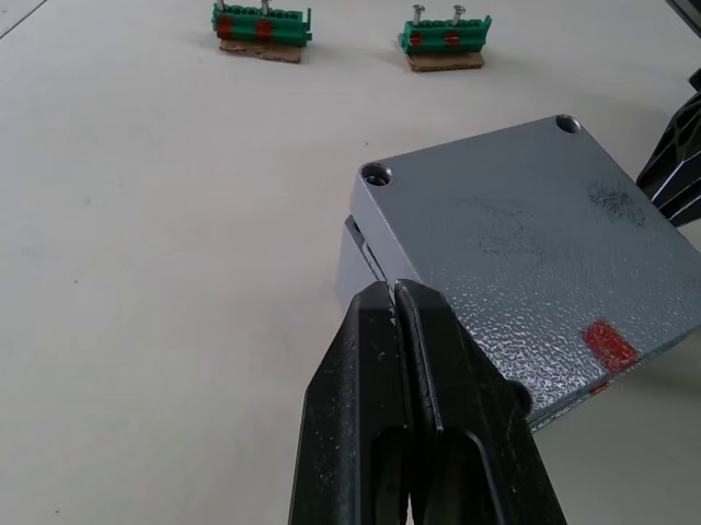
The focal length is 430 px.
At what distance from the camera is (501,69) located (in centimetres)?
23.8

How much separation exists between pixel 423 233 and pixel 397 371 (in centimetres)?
4.7

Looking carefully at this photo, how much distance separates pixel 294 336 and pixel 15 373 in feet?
0.279

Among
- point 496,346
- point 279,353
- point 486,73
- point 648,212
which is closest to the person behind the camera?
point 496,346

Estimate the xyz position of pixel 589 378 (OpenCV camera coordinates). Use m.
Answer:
(0.054, 0.027, 0.097)

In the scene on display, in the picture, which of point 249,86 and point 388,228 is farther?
point 249,86

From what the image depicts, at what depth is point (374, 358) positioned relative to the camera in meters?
0.068

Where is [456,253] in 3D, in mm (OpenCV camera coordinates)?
(25, -2, 104)

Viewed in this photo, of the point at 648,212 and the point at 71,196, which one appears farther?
the point at 71,196

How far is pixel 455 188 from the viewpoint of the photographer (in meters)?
0.112

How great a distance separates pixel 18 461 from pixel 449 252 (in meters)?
0.130

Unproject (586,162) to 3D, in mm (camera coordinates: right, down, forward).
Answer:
(66, -28, 121)

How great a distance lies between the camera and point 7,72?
0.638ft

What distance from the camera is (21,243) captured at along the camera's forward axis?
6.00 inches

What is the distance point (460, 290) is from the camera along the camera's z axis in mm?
100

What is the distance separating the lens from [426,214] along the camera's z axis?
108 millimetres

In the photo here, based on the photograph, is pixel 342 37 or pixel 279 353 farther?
pixel 342 37

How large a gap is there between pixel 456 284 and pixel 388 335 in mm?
32

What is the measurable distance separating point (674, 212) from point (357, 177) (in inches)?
4.22

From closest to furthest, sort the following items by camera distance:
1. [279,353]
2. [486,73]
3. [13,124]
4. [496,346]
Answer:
[496,346] < [279,353] < [13,124] < [486,73]

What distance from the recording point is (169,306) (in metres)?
0.146

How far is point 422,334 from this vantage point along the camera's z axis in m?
0.075

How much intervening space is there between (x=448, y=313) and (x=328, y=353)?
0.026 meters
